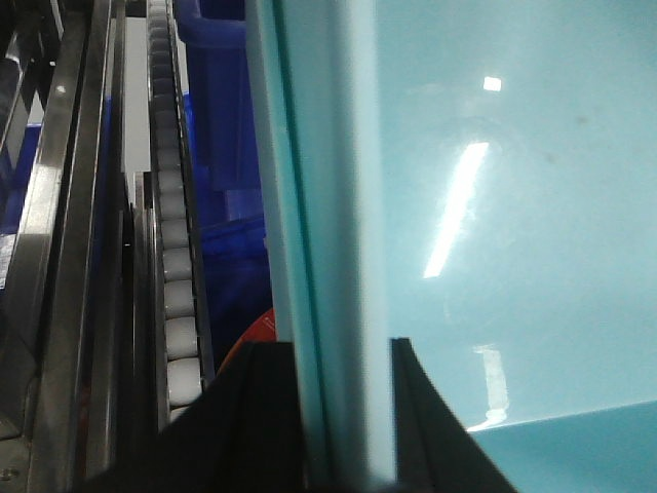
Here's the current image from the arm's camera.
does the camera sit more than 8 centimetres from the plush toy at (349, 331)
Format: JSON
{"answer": null}
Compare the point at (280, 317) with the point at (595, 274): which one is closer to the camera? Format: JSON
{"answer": "point at (280, 317)"}
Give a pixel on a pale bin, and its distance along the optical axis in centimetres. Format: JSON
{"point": [514, 204], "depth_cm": 18.7}
